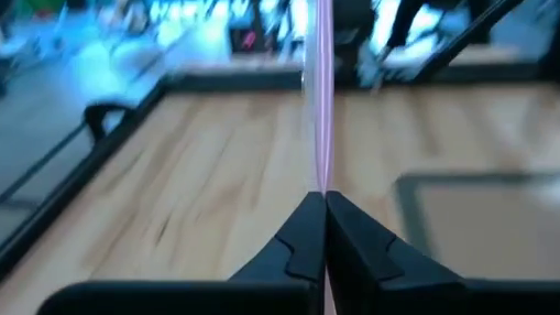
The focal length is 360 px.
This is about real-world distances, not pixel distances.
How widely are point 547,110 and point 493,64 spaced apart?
15.9 cm

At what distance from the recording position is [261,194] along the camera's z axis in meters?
0.455

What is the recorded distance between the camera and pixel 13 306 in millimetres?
357

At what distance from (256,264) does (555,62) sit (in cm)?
73.7

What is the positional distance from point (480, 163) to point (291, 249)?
1.535 ft

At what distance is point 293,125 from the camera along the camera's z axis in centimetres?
59.0

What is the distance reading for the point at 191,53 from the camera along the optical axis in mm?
3600

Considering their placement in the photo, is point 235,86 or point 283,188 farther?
point 235,86

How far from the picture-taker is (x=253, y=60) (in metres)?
0.848

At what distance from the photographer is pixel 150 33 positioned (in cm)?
404.1

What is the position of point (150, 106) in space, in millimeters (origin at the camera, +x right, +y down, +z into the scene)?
(-248, -98, 689)

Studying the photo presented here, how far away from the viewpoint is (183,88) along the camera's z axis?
2.425 ft

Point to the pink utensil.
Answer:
[321,68]

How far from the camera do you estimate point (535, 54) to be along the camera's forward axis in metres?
0.630

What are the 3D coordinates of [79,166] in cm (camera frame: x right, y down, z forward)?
(-28.9, 1.3, 52.4)

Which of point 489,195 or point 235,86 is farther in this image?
point 235,86

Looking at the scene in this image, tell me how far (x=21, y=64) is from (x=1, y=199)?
8.042ft
